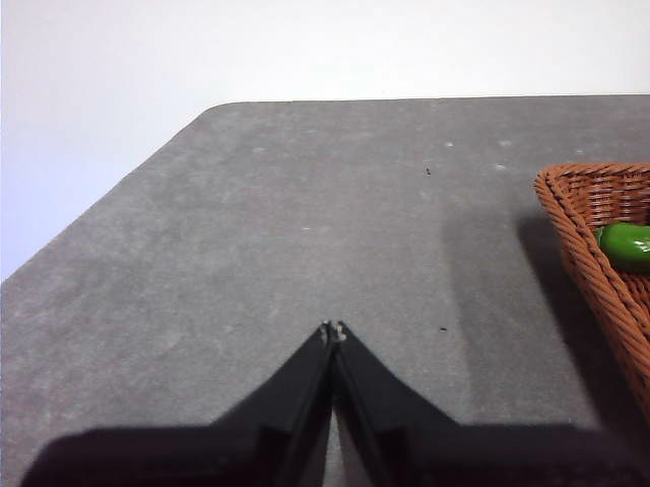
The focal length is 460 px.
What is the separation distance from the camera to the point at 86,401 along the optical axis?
267 millimetres

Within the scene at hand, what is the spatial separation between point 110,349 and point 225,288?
8.7cm

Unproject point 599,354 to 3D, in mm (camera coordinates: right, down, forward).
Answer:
(158, 66, 275)

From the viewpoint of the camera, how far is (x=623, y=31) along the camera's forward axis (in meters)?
0.668

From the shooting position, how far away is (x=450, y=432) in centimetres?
5.6

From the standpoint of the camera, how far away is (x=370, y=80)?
73.1 cm

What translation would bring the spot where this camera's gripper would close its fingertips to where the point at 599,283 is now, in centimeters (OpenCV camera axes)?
(13.5, -0.7, 10.2)

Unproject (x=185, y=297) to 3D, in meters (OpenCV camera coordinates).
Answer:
(-0.109, 0.040, 0.342)

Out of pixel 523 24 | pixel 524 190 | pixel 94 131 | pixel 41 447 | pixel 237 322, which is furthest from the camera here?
pixel 94 131

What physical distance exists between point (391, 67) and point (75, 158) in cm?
57.8

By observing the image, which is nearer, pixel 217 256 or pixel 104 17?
pixel 217 256

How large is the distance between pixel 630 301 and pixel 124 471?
0.768ft

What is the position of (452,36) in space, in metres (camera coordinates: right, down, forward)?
(0.178, -0.311, 0.690)

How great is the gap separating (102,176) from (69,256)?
0.506 m

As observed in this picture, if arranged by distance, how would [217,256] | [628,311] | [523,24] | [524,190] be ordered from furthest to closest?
[523,24], [524,190], [217,256], [628,311]

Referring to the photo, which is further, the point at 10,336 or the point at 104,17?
the point at 104,17

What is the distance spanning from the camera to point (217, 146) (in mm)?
613

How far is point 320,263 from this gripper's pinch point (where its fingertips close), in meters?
0.237

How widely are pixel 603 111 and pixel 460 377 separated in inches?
21.52

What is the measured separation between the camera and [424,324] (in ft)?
1.001

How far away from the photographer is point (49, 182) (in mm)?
856

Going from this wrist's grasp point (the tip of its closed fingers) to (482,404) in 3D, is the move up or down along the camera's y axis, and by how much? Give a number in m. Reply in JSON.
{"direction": "down", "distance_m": 0.060}

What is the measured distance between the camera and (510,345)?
28.5 cm

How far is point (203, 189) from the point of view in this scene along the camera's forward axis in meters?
0.499

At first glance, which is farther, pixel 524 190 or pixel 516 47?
pixel 516 47

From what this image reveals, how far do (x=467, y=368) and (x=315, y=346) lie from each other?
0.185m

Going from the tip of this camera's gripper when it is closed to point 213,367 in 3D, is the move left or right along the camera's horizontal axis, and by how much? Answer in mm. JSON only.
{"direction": "left", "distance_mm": 73}
